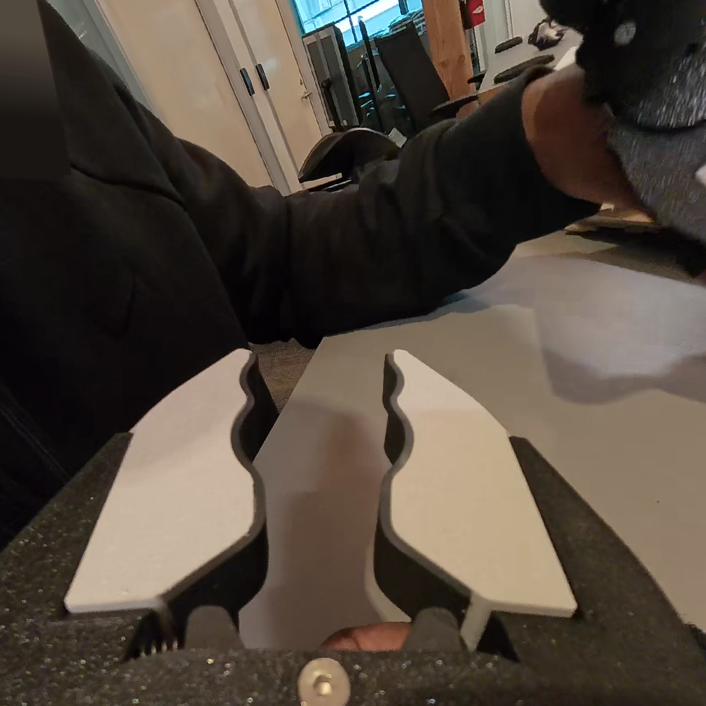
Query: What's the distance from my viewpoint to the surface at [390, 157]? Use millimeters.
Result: 546 millimetres.
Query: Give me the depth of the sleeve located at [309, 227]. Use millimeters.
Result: 348 millimetres.
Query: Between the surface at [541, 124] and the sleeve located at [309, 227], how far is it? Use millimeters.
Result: 176 millimetres.
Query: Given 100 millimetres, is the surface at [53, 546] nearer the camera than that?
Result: Yes.
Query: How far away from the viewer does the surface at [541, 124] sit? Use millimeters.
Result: 224 millimetres.
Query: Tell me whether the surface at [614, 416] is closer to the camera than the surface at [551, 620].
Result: No.
